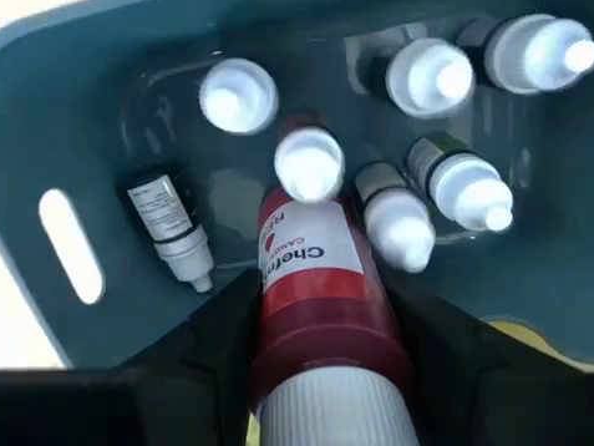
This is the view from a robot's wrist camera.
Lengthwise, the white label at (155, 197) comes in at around 19 millimetres.
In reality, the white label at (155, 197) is 13 millimetres wide.
